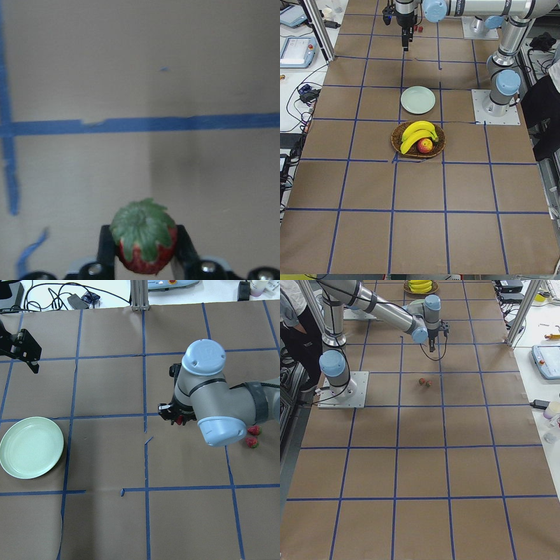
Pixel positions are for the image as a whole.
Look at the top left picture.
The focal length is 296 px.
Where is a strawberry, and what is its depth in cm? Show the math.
Location: (144, 236)
Opposite edges: (134, 201), (158, 273)
Size in the image = √((158 − 134)² + (273 − 201)²) = 76 px
Real size ≈ 3.3 cm
Depth = focal length × real size ÷ size in the image = 296 × 3.3 ÷ 76 = 12.9 cm
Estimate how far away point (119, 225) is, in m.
0.135
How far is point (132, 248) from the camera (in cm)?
12.5
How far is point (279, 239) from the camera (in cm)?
20.5
